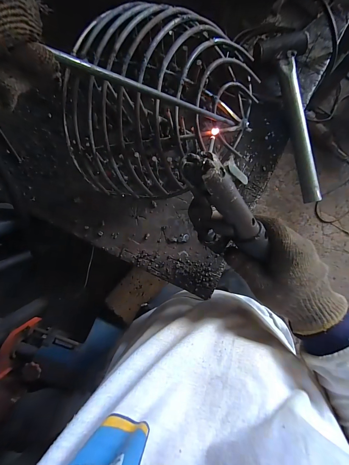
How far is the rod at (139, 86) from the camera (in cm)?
18.7
